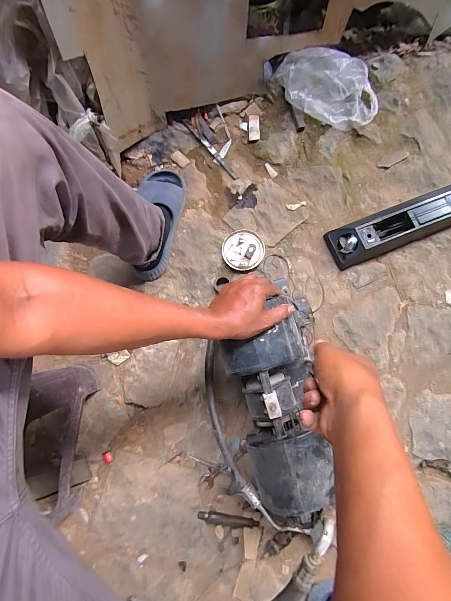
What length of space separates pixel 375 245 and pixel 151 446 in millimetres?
702

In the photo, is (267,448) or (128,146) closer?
(267,448)

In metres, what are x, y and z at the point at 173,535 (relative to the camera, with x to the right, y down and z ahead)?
(-0.111, 0.504, 0.672)

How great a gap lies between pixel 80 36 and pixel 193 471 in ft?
2.941

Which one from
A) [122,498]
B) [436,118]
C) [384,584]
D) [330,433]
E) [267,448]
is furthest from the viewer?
[436,118]

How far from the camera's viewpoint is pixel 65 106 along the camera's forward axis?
0.639 meters

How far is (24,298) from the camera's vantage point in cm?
28.8

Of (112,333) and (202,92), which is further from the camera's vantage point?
(202,92)

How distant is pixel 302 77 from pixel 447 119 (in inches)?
16.80

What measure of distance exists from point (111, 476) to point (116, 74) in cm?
87.0

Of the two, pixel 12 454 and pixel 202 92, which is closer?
pixel 12 454

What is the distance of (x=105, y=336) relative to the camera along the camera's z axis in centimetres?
33.8

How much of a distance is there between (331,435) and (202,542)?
0.590m

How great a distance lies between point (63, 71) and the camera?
586mm

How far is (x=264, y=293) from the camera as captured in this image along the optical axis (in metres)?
0.458

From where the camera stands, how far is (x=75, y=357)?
75.1 cm

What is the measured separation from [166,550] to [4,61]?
990 millimetres

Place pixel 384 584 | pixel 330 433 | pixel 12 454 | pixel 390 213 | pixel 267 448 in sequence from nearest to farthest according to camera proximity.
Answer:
1. pixel 384 584
2. pixel 330 433
3. pixel 12 454
4. pixel 267 448
5. pixel 390 213

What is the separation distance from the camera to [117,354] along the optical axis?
29.17 inches

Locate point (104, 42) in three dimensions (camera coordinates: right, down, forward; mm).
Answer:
(-233, -498, 605)

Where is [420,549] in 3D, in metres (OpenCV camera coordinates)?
(0.097, 0.124, 0.157)

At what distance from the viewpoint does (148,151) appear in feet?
2.740

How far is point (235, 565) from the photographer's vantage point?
0.674m
